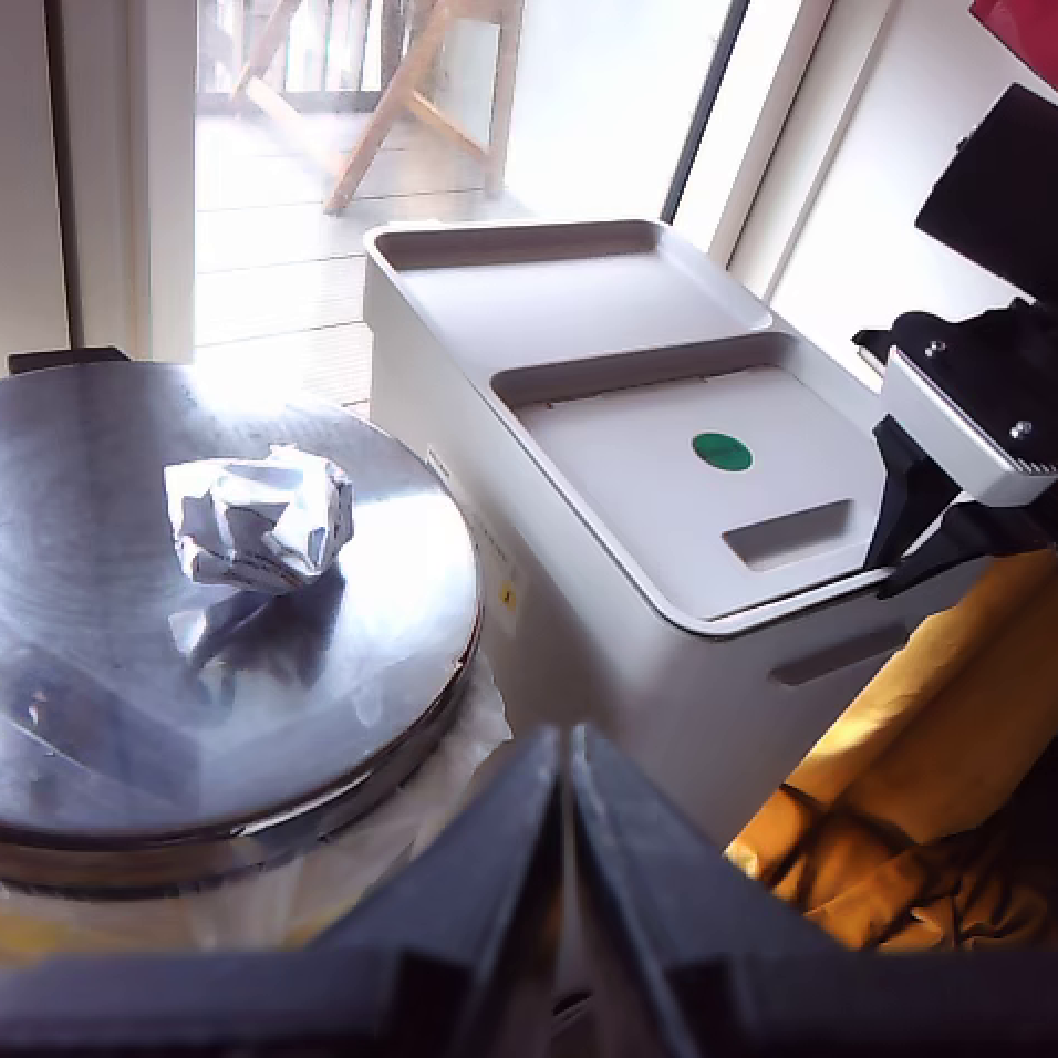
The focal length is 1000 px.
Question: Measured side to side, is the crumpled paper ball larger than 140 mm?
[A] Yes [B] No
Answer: B

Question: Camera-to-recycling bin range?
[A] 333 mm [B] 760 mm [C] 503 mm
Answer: C

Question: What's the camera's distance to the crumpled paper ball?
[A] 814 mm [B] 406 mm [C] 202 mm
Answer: B

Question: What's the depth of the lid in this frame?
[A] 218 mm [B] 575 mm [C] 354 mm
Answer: B

